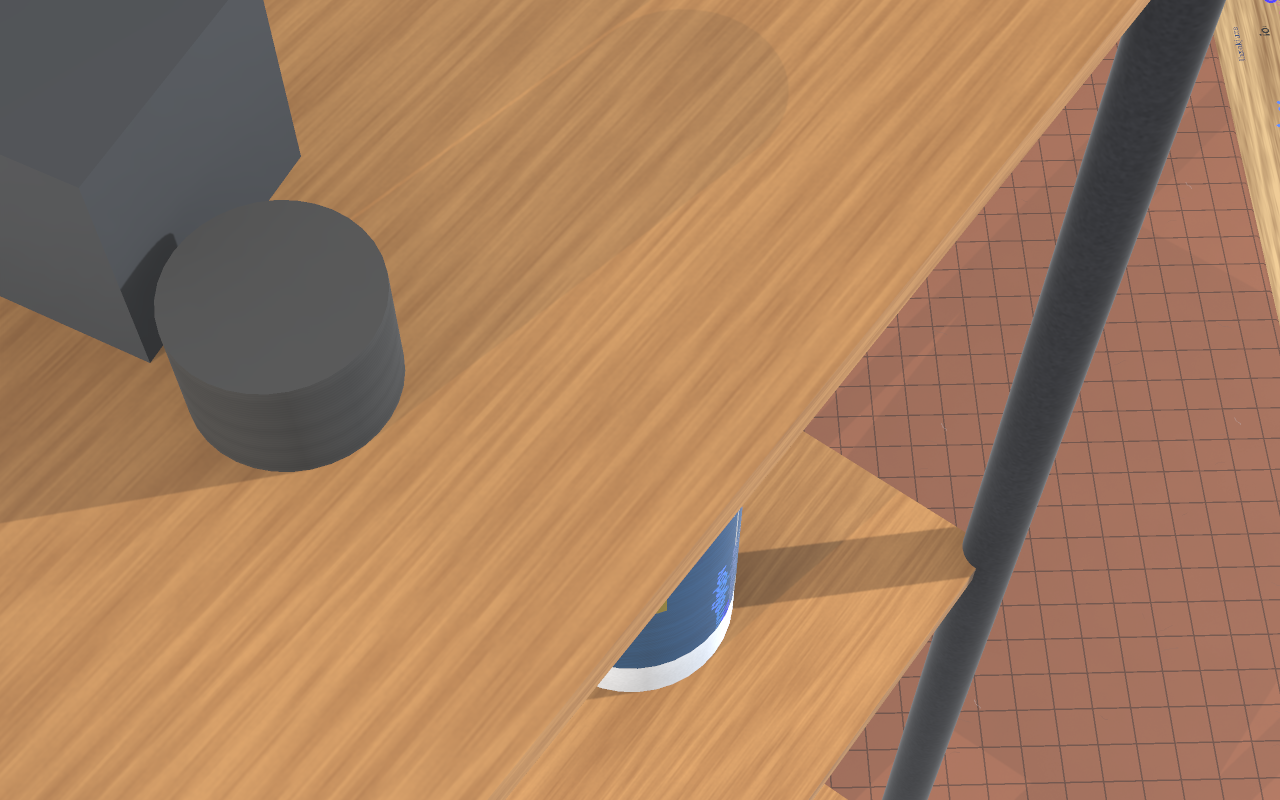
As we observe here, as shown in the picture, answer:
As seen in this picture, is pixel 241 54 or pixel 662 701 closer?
pixel 241 54

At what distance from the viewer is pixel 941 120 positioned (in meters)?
0.292

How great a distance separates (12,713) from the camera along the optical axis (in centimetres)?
24.4

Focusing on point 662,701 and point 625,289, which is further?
point 662,701

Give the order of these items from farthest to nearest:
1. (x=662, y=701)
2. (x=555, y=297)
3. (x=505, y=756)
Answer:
(x=662, y=701), (x=555, y=297), (x=505, y=756)

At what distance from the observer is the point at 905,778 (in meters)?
0.642

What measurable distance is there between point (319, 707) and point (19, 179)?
0.075 metres

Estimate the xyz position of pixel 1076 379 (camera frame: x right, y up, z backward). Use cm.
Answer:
(9.5, 0.4, -42.5)

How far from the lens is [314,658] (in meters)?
0.248

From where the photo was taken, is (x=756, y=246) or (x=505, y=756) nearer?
(x=505, y=756)

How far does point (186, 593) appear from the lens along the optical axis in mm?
252

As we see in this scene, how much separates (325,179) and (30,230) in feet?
0.158

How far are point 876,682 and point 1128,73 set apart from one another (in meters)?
0.198

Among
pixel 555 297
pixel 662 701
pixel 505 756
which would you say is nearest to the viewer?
pixel 505 756

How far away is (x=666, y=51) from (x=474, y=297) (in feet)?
0.173

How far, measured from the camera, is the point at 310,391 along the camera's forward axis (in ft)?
0.806

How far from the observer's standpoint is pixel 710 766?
48.0cm

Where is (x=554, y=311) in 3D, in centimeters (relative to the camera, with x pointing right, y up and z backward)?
(-1.2, 1.2, -27.5)

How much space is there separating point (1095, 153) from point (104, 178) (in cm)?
19.5

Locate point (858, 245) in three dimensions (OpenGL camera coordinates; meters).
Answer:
(0.031, 0.022, -0.280)

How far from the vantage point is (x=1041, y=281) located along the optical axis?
3.652 ft

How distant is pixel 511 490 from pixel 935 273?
2.886ft

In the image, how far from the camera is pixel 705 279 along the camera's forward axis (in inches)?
10.92
